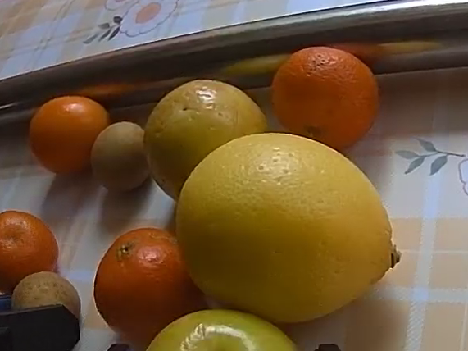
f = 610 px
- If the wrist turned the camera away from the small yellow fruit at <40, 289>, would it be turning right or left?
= right
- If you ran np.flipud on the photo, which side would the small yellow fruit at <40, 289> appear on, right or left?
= left
